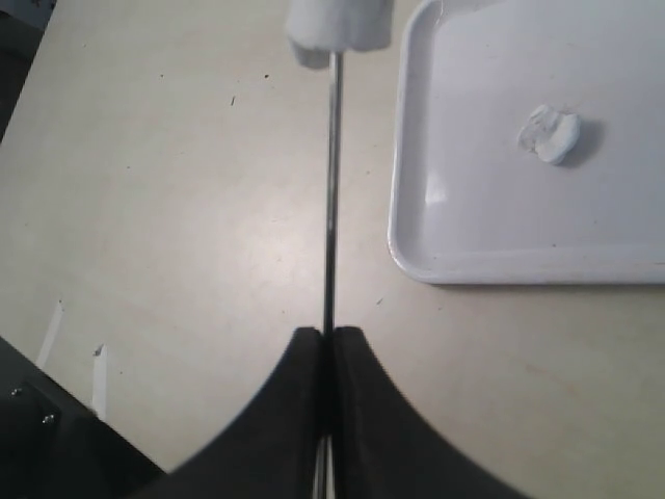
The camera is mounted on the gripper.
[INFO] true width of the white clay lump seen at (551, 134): 26mm
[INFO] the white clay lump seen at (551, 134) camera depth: 262mm
